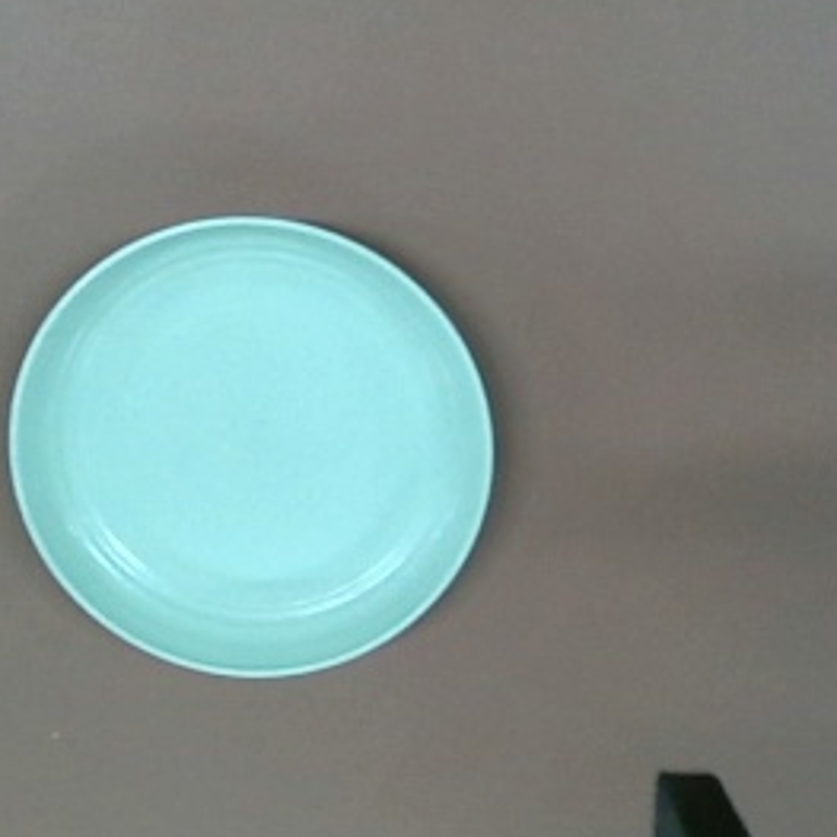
Would you mind estimating how wide the blue plate seen at 246,408 is?
(A) 0.198 m
(B) 0.121 m
A
